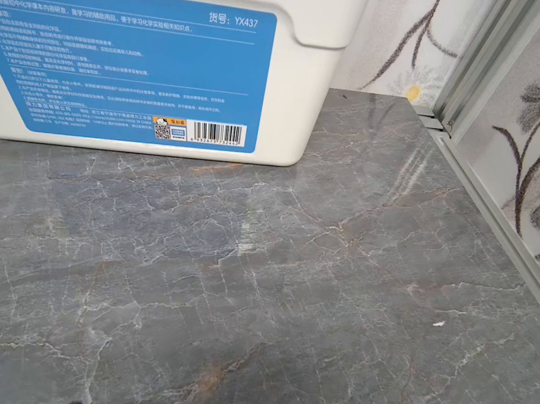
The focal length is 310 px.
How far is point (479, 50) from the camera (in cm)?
39.0
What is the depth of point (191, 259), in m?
0.218
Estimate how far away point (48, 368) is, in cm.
16.5
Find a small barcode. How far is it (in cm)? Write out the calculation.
Pixel: (221, 133)
Opposite edges: (188, 130), (245, 136)
Span in the image = √((245 - 188)² + (136 - 130)²) = 57 px
Physical span ≈ 4.6 cm
Distance from the camera = focal length · physical span / span in the image = 310 · 4.6 / 57 = 25.0 cm
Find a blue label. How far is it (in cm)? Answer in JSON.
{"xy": [119, 65], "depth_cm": 20.7}
